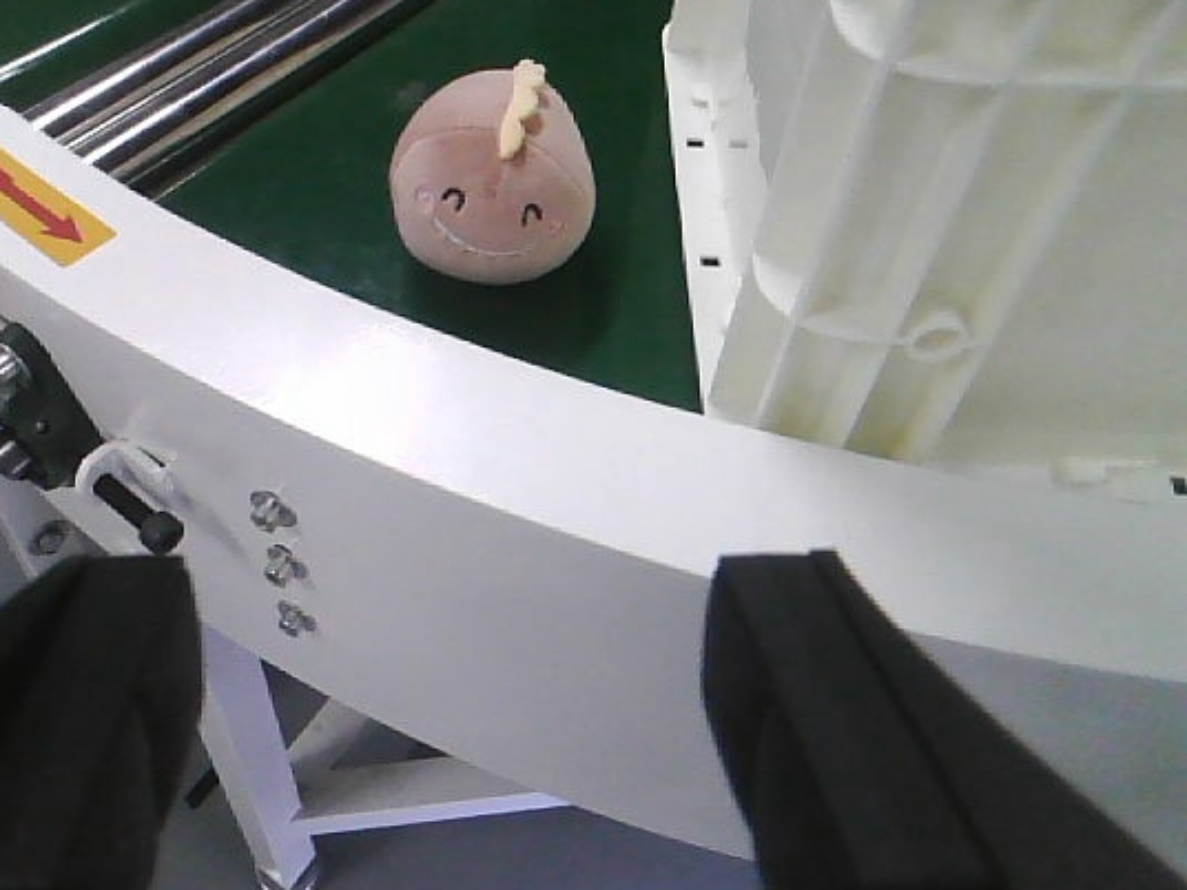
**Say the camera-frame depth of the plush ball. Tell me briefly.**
The plush ball sits 40.3 cm from the camera.

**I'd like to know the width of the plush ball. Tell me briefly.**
The width of the plush ball is 7.7 cm.

